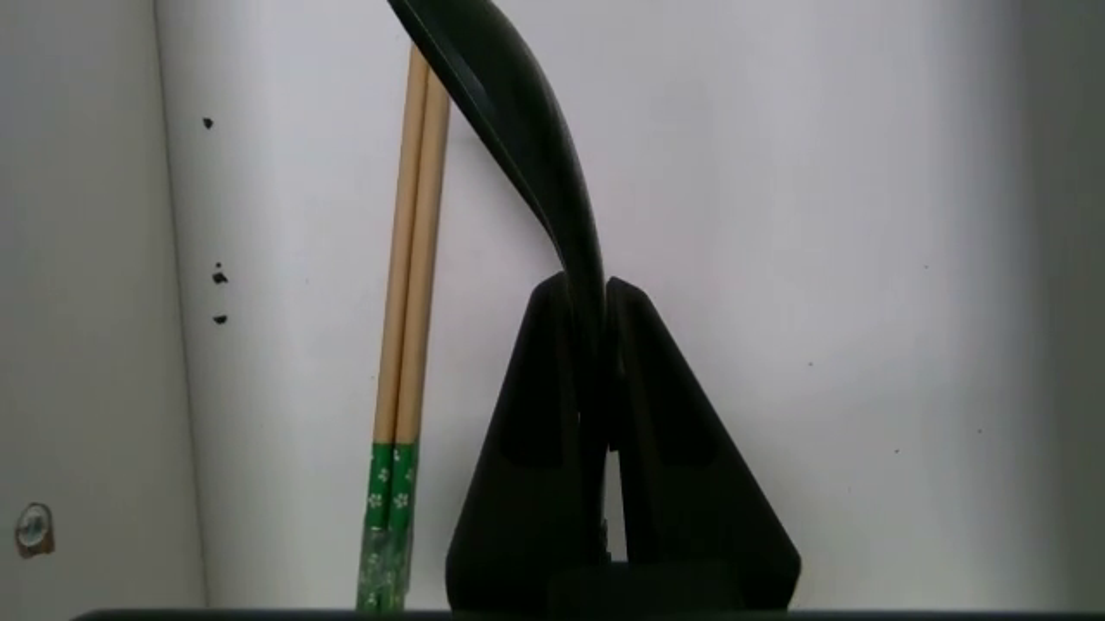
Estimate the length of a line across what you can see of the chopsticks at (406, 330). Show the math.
Real size ≈ 1.4 cm
Endpoints: (384, 328), (427, 332)
Apparent size = √((427 - 384)² + (332 - 328)²) = 43 px
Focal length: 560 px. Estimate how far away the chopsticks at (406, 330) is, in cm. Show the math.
Depth = focal length · real size / apparent size = 560 · 1.4 / 43 = 18.2 cm
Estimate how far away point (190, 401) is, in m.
0.181
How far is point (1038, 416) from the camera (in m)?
0.193
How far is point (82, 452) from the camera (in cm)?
13.3
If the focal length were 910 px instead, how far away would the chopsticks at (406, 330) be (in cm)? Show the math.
Depth = focal length · real size / apparent size = 910 · 1.4 / 43 = 29.6 cm
